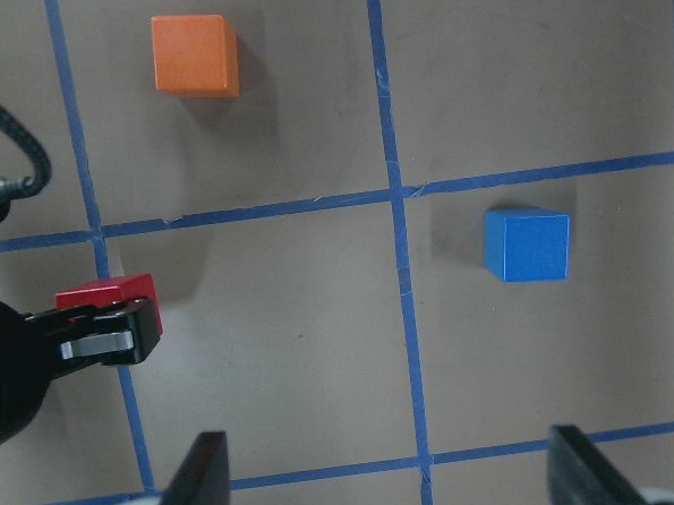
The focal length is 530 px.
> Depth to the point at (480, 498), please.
Close to 477 millimeters.
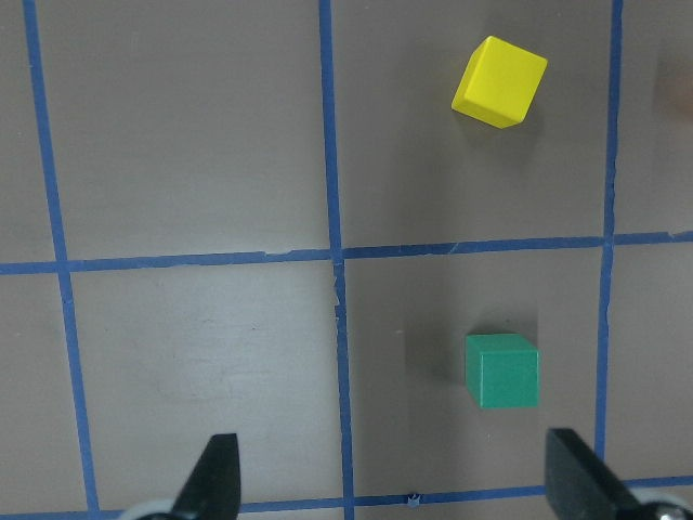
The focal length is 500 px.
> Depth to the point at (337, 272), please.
Close to 448 millimeters.
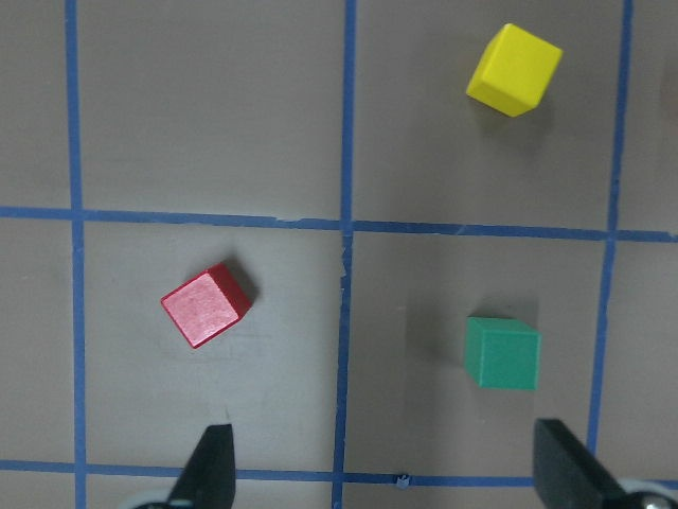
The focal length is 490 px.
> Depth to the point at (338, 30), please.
Close to 428 millimeters.
